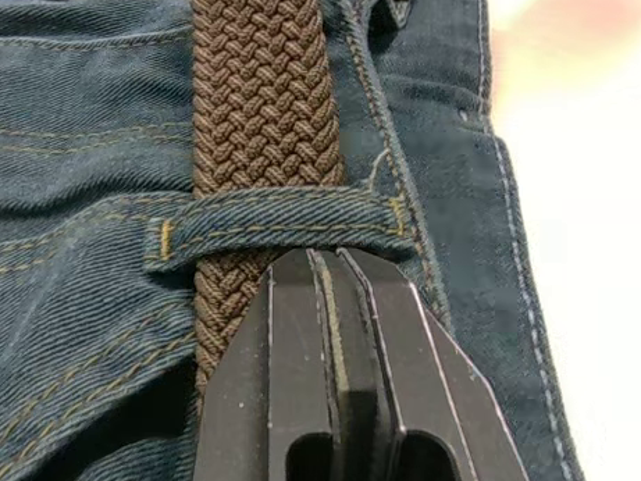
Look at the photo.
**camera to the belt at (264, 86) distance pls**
110 mm

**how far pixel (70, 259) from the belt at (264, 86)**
56 mm

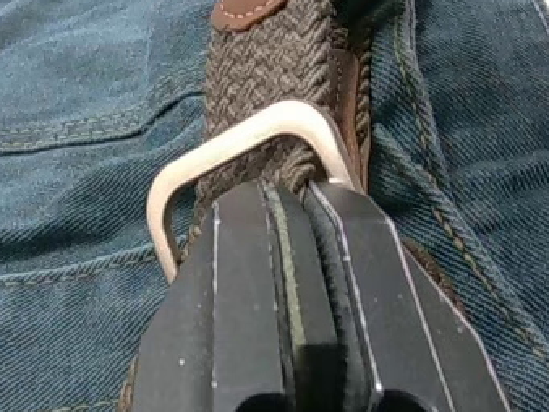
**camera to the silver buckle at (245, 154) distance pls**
112 mm

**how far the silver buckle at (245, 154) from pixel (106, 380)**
64 mm

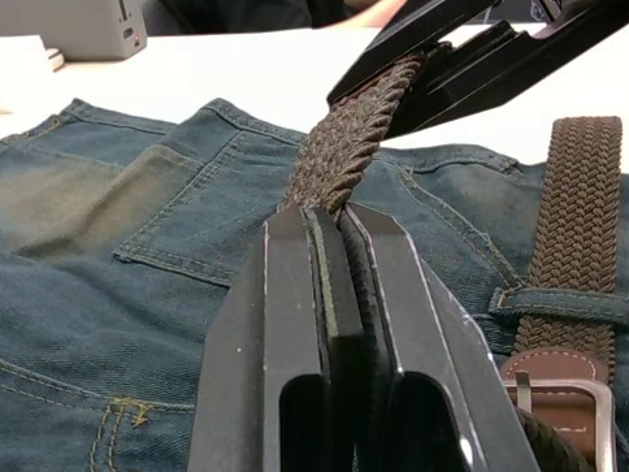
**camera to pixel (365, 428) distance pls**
66 mm

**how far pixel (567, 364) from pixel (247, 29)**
762 mm

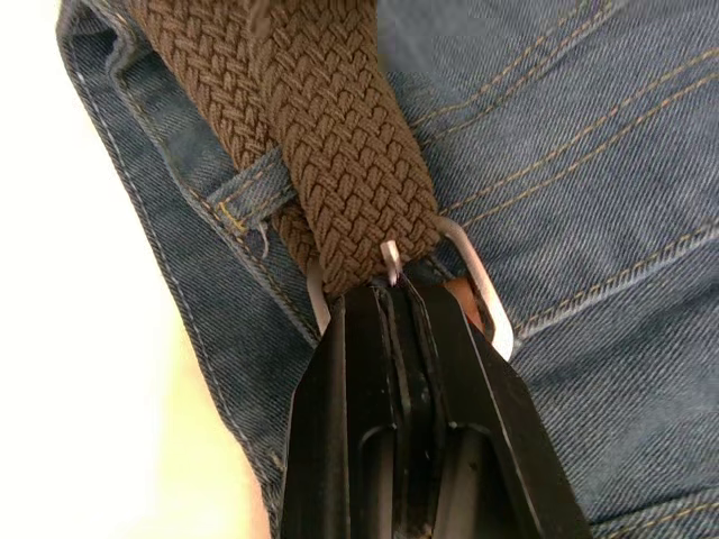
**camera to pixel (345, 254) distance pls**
91 mm

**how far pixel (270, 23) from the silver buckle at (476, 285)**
68 mm

